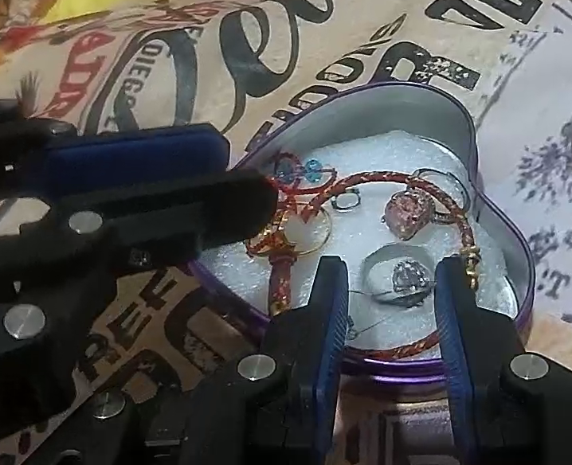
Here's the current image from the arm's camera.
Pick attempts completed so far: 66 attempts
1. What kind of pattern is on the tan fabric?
The tan fabric is printed with lettering and dark curved designs.
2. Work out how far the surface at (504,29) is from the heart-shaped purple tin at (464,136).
around 2.9 in
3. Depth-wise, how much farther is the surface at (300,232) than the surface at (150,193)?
around 1.9 in
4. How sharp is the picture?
The picture is a little soft and grainy, so fine details are not crisp.
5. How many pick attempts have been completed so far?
So far, 66 attempts have been completed.
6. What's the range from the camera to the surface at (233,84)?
around 9.8 in
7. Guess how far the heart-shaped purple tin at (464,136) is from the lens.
around 5.8 in
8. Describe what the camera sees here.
An open heart-shaped tin with a purple rim sits on printed fabric, holding rings, a reddish braided band and other small jewellery on a pale padded lining. Black gripper parts with round metal screws reach in from the left and the bottom of the view.
